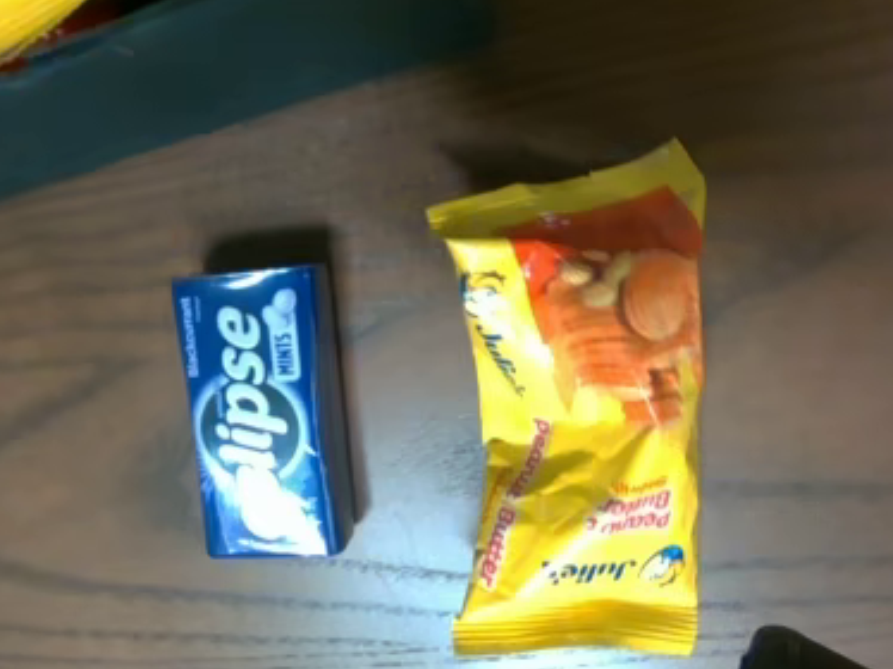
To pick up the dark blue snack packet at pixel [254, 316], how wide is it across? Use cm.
3.9 centimeters
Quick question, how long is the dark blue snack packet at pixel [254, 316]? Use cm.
7.4 centimeters
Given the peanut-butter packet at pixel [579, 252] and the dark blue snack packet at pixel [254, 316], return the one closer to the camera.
The peanut-butter packet
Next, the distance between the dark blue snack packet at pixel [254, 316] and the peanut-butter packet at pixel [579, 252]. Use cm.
8.0 centimeters
